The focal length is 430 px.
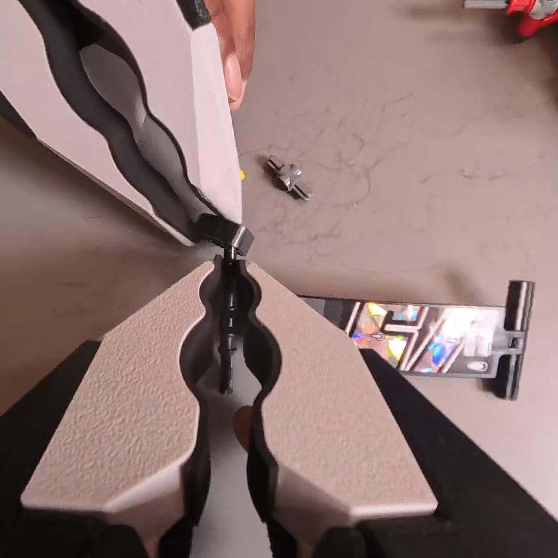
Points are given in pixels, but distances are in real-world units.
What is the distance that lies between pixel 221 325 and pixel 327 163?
0.08m

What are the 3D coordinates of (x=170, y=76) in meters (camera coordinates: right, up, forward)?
(-0.032, 0.057, 0.122)

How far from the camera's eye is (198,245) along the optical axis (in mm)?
174

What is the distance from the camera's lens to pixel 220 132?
13.5cm

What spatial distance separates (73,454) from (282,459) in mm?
34

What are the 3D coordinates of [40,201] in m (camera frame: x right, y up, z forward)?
(-0.106, 0.034, 0.180)

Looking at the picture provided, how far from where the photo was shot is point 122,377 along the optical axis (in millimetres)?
82

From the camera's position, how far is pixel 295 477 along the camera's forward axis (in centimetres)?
6.7

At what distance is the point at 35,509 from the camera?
2.27 inches

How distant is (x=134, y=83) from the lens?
0.19m

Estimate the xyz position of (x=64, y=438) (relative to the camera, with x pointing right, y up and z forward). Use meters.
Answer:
(-0.037, -0.027, 0.068)

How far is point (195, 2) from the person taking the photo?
0.369 ft

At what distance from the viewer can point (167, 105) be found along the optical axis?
0.13 m

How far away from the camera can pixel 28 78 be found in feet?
0.41
